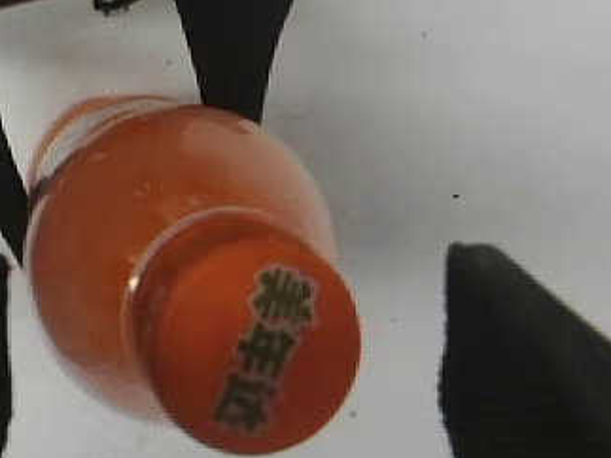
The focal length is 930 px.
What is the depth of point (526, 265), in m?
0.395
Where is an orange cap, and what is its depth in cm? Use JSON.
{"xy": [252, 330], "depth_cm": 12.2}
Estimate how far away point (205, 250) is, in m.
0.125
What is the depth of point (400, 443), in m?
0.386
